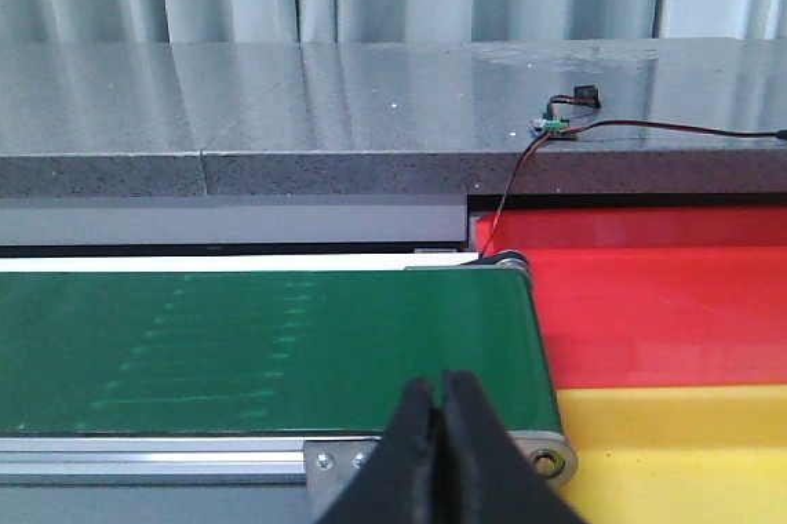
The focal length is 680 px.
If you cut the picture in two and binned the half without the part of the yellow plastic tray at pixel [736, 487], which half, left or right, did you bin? Left.
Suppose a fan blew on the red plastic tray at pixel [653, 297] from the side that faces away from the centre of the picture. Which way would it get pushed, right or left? Left.
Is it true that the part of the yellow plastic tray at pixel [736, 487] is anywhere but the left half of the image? Yes.
